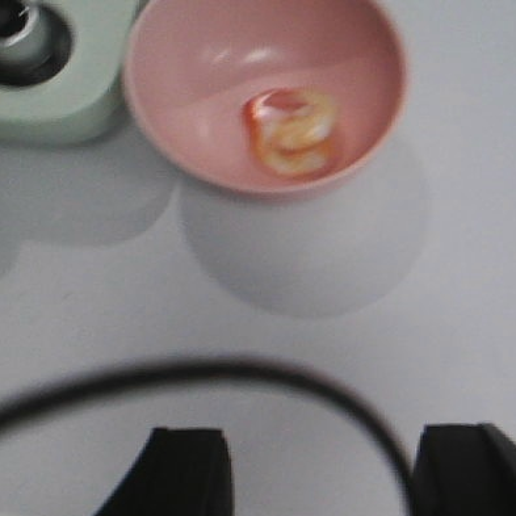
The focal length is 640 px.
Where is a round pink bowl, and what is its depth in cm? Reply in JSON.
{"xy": [201, 55], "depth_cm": 34.5}
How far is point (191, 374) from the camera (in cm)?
32.6
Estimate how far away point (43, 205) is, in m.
0.352
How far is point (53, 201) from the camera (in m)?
0.353
